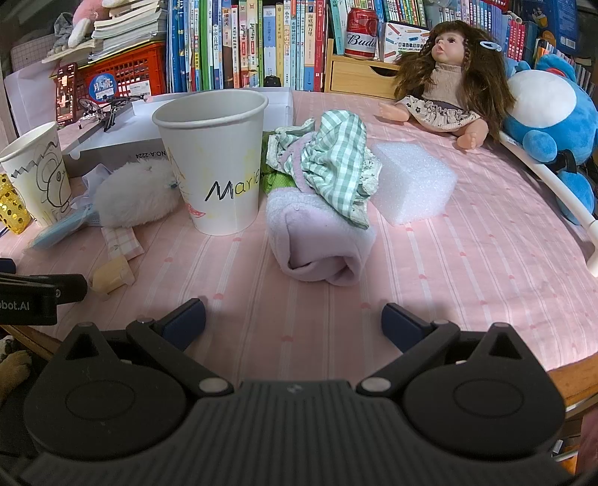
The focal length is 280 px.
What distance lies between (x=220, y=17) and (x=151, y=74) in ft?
0.677

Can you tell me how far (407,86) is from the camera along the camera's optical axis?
405mm

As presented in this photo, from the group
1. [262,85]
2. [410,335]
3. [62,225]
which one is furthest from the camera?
[262,85]

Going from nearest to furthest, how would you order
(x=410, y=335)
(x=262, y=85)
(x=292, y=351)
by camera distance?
(x=410, y=335)
(x=292, y=351)
(x=262, y=85)

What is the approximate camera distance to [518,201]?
261 mm

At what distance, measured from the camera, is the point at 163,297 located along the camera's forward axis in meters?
0.155

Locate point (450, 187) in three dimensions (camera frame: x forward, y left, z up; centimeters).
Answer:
(20.2, -12.8, 4.2)

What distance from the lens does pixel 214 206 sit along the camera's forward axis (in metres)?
0.180

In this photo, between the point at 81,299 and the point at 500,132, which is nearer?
the point at 81,299

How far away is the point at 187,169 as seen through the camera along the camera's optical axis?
15.8cm

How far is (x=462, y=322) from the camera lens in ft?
0.487

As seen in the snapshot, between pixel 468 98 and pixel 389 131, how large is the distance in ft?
0.521

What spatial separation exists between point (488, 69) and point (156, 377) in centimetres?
50.4

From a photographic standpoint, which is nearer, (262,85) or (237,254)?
(237,254)

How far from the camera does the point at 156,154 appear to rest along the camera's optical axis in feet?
0.847

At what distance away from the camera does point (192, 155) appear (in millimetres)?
150

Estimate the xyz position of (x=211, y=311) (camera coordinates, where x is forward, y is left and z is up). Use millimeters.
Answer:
(152, 48, -42)

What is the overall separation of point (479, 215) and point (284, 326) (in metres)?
0.219

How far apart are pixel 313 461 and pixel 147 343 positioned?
0.059 m

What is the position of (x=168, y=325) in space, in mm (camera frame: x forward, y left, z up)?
(98, 50, -34)

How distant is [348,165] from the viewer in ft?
0.485

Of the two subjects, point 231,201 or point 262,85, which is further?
point 262,85

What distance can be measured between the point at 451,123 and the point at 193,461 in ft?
1.508
